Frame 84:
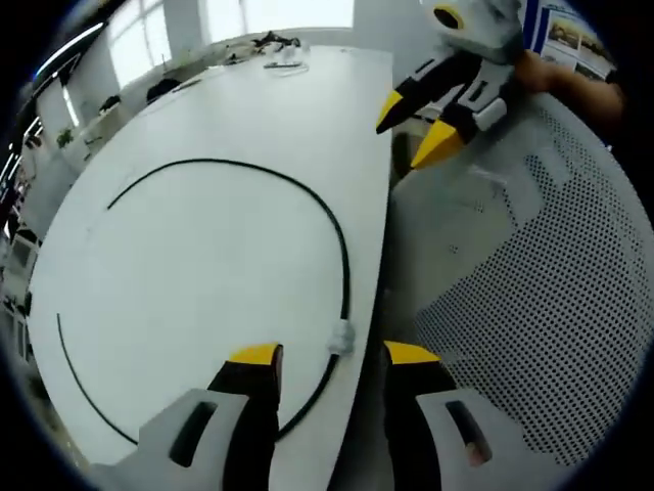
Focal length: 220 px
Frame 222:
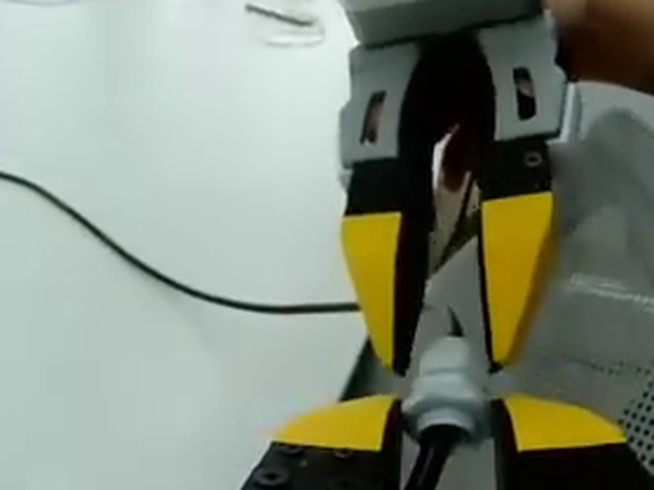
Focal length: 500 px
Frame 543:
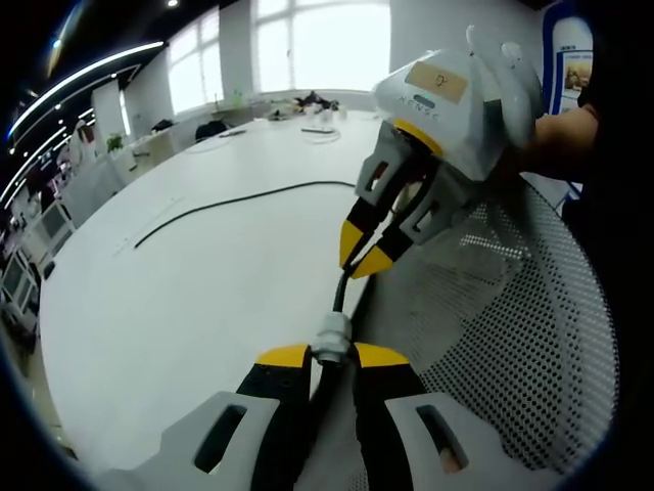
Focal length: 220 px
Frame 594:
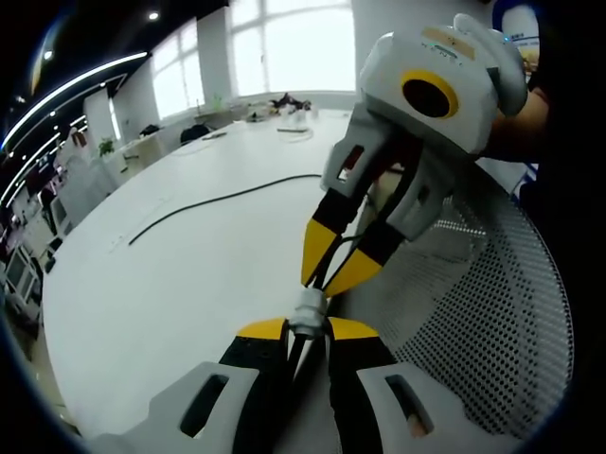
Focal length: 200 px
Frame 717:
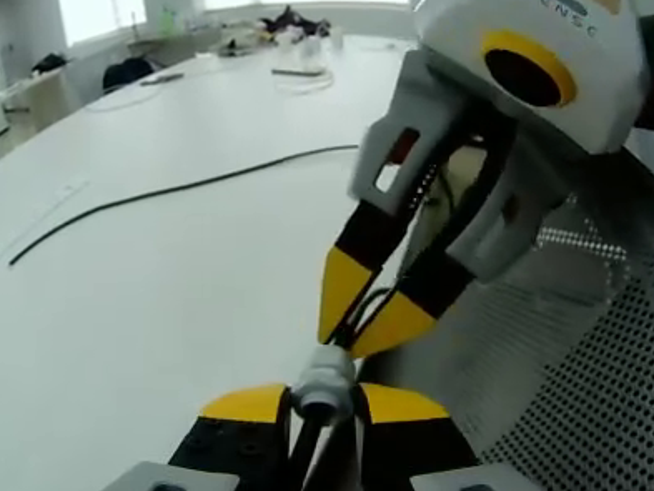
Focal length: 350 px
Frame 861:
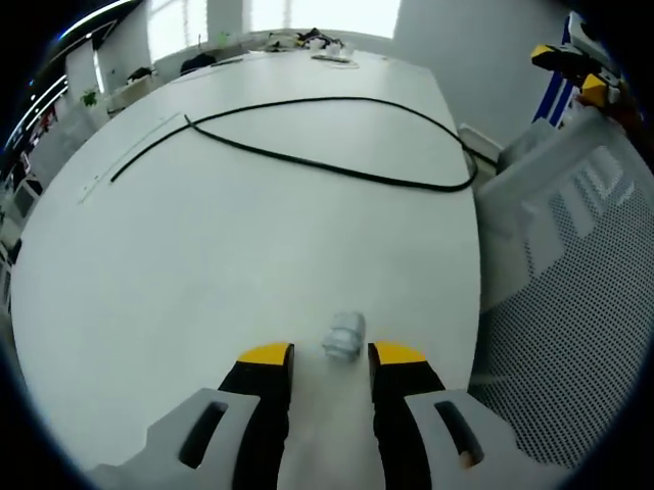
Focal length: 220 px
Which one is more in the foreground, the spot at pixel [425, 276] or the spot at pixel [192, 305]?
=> spot at pixel [192, 305]
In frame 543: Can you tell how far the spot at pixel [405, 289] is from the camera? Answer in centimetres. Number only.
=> 30.0
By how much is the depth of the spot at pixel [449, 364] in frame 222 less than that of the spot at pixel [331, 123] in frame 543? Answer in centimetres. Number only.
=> 102.4
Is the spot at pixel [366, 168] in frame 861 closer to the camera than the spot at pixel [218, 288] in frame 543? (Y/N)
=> Y
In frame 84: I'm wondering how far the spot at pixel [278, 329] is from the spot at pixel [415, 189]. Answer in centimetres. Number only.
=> 21.8
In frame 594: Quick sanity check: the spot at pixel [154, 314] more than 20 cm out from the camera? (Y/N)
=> Y
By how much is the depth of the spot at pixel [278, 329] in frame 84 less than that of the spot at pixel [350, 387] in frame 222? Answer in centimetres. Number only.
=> 14.6
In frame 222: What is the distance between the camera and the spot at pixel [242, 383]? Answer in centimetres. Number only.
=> 32.0
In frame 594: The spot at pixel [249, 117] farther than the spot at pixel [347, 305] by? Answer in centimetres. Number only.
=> 105.9
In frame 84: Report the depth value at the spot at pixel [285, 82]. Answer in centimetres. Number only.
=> 54.1
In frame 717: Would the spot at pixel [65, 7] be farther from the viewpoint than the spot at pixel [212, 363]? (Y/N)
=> Y
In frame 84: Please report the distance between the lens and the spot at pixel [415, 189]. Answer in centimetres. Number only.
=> 24.1
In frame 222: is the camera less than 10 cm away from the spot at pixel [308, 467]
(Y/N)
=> Y
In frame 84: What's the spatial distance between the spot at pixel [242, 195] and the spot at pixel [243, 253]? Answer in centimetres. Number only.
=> 9.3
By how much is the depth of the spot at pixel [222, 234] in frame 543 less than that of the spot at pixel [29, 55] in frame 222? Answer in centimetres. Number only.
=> 24.7
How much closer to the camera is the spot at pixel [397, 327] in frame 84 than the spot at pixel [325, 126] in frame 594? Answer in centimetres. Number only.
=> 85.5
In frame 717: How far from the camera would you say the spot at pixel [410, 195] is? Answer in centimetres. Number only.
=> 13.5
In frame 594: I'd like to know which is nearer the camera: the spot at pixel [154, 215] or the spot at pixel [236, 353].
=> spot at pixel [236, 353]
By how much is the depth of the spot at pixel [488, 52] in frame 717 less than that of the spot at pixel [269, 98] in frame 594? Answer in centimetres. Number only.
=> 208.7
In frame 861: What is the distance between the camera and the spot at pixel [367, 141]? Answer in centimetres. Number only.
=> 26.8
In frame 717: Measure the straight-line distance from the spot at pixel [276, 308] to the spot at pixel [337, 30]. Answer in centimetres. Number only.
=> 154.2
